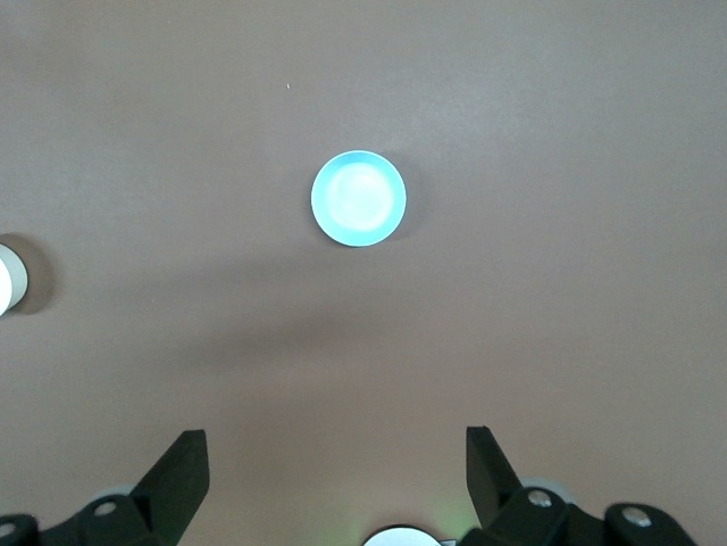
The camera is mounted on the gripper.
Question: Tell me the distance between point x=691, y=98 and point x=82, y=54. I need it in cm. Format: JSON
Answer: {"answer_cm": 79.0}

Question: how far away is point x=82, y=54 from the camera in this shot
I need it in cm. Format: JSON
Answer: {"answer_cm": 56.9}

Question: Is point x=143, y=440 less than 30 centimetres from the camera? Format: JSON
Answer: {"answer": false}

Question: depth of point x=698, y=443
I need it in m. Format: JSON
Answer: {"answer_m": 0.658}

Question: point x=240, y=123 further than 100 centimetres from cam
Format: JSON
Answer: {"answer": false}

